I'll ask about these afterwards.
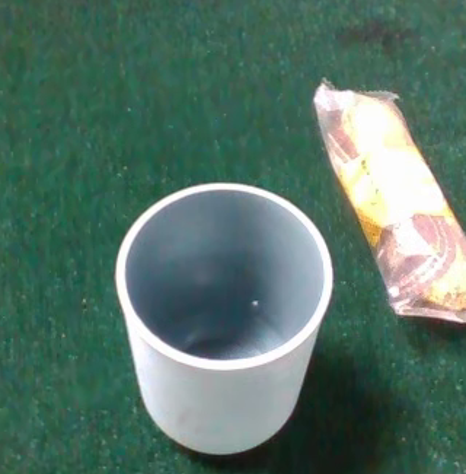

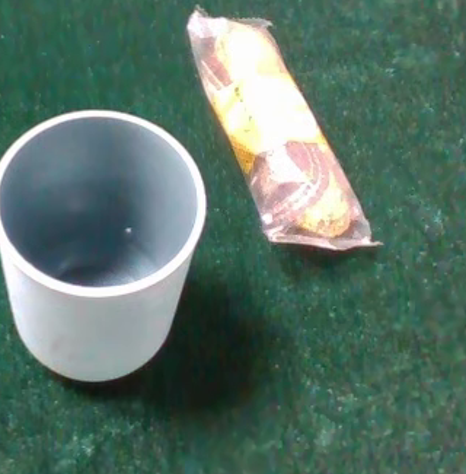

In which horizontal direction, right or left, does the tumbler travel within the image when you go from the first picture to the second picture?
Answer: left
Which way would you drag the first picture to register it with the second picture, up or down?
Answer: up
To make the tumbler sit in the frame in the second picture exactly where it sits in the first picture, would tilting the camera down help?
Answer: no
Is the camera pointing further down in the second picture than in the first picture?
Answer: yes
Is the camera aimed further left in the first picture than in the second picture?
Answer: yes
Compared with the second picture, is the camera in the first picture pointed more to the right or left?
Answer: left
